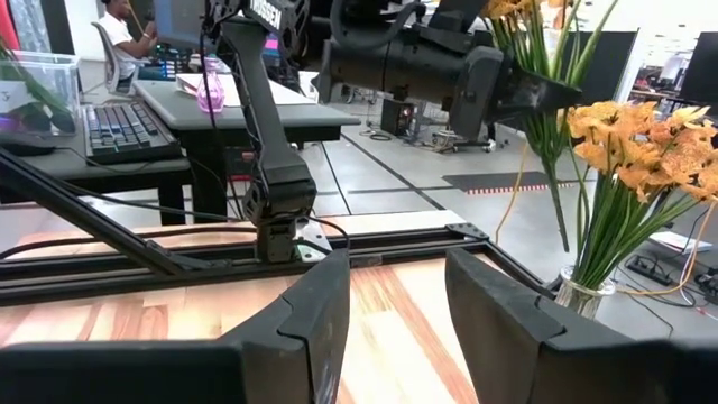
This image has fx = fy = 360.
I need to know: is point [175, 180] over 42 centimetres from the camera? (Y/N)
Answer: Y
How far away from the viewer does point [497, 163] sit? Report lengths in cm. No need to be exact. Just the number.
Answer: 463
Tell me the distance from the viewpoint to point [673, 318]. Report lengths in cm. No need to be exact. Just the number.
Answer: 202
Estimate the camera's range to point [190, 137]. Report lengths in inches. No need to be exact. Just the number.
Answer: 29
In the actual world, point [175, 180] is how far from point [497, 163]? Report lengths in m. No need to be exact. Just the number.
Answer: 4.43
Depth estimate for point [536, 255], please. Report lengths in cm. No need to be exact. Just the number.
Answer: 250
